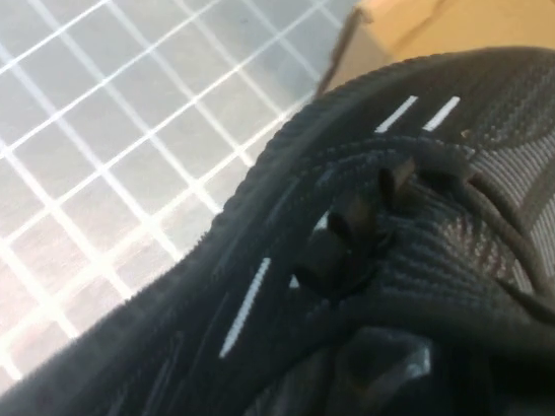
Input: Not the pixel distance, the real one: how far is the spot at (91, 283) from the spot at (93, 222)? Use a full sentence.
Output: The vector from the spot at (91, 283) to the spot at (93, 222) has a length of 40 millimetres.
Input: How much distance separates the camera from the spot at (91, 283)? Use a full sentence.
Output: The camera sees the spot at (91, 283) at a depth of 385 millimetres.
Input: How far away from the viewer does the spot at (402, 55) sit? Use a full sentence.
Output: The spot at (402, 55) has a depth from the camera of 452 millimetres.
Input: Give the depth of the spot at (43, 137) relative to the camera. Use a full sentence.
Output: From the lens, the spot at (43, 137) is about 407 millimetres away.
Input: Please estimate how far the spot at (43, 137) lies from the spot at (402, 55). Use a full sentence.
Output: Taking depth into account, the spot at (43, 137) and the spot at (402, 55) are 259 millimetres apart.
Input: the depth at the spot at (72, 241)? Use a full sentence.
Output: The camera sees the spot at (72, 241) at a depth of 391 millimetres.
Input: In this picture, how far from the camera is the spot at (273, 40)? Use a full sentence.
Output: The range from the camera to the spot at (273, 40) is 446 millimetres.
